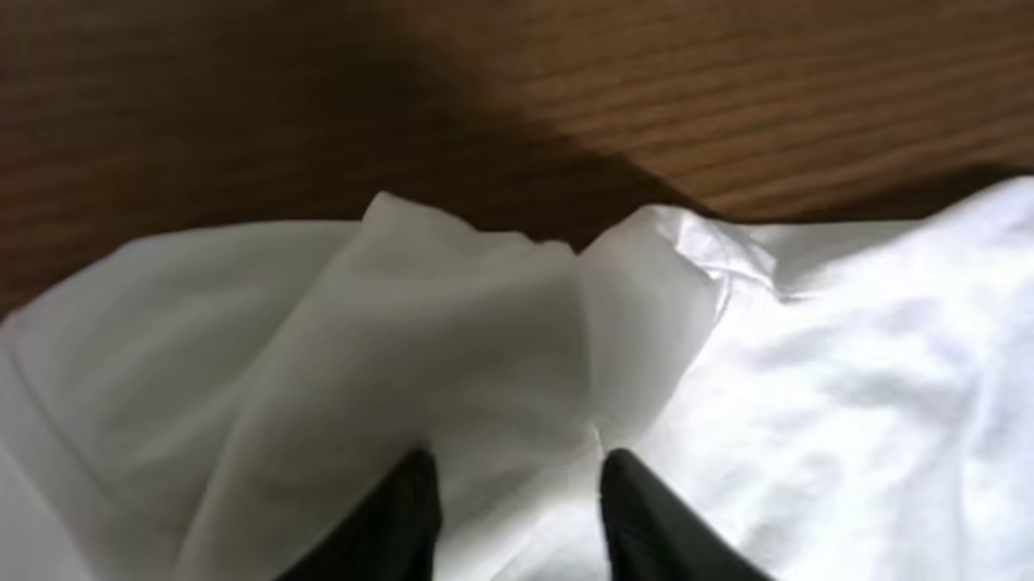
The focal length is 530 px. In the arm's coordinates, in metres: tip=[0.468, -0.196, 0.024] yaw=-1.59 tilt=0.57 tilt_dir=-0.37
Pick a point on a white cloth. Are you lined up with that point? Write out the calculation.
White cloth: pixel (795, 357)
Spot straight below the gripper: (506, 465)
Offset right in the image ≈ 0.080 m
Offset up in the image ≈ 0.020 m
Image right, in the arm's axes = (cos(yaw), sin(yaw)) = (cos(-1.59), sin(-1.59)) = (-0.019, -1.000)
Image up, in the arm's axes = (-sin(yaw), cos(yaw)) = (1.000, -0.019)
Move = offset right × image right + offset up × image up = 0.080 × (-0.019, -1.000) + 0.020 × (1.000, -0.019) = (0.018, -0.080) m
Target = tip + move = (0.468, -0.196) + (0.018, -0.080) = (0.486, -0.276) m
Length of the move = √(0.018² + (-0.080)²) = 0.082 m
Lined up (within 0.02 m)? 0.082 ≥ 0.02, so no
